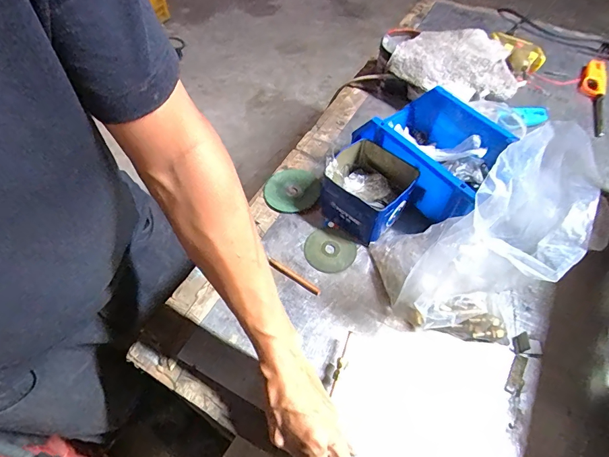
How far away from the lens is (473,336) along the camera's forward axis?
0.503 metres

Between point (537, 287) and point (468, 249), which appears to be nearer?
point (468, 249)

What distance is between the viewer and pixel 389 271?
1.763ft

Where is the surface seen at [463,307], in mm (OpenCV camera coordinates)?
(211, 104, 502)

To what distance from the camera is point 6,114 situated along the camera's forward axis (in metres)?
0.214

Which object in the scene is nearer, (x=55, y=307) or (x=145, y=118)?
(x=145, y=118)

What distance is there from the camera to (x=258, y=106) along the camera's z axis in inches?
73.91

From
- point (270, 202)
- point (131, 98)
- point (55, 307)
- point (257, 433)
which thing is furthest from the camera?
point (257, 433)

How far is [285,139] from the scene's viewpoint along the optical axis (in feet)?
5.886

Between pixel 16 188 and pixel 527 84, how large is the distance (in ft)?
2.964

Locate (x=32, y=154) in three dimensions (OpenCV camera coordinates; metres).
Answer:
(-0.170, -0.046, 0.237)

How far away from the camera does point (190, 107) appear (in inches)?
11.47

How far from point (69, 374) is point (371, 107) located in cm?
70.1

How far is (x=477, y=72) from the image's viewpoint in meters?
0.692

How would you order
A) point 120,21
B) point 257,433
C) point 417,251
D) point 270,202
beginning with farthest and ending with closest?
point 257,433 > point 270,202 > point 417,251 > point 120,21

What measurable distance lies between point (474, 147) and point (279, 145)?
1.292 m

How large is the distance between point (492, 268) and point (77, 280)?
0.414m

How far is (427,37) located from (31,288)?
0.766m

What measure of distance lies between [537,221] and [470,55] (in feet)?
1.134

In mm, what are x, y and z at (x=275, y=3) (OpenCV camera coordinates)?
(-175, -1371, 2315)

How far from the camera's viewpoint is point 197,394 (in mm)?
468

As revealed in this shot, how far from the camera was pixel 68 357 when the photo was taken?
0.489 m
